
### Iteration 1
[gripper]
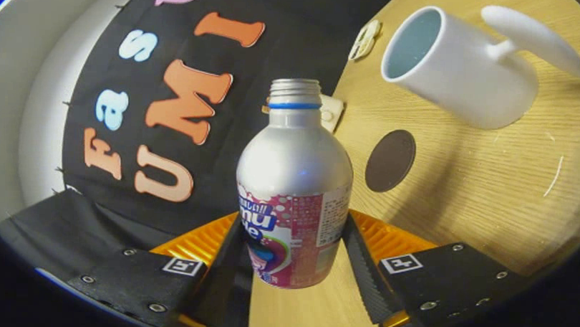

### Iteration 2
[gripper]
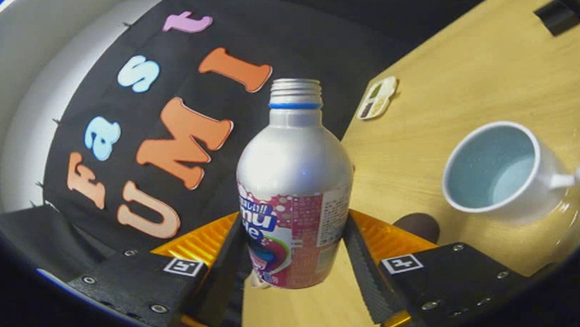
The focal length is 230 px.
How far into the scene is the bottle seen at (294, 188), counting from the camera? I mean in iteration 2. I'd say 10.0 centimetres.
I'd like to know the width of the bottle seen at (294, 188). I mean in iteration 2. 5.7 centimetres
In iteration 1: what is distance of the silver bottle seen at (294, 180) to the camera It's 10.0 centimetres away.
